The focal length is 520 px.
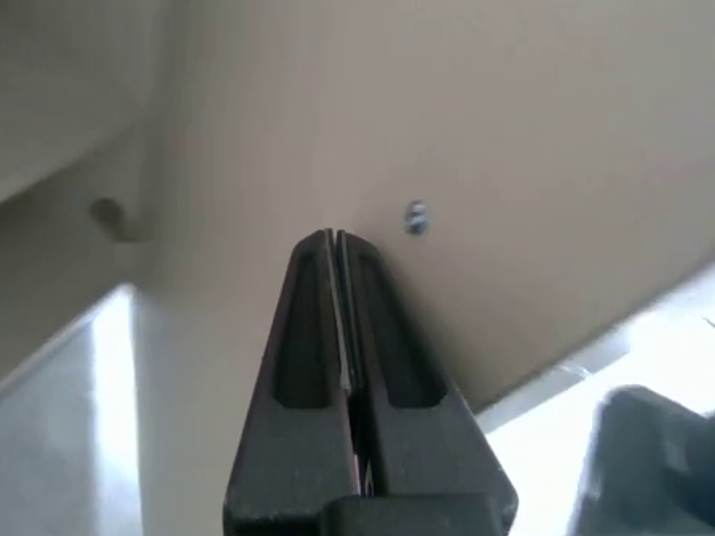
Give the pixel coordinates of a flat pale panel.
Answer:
(506, 142)

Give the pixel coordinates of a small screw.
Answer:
(418,219)

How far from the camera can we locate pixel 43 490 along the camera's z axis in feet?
1.95

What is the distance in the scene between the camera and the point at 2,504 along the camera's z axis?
22.17 inches

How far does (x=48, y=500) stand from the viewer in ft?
1.94

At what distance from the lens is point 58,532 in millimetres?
585
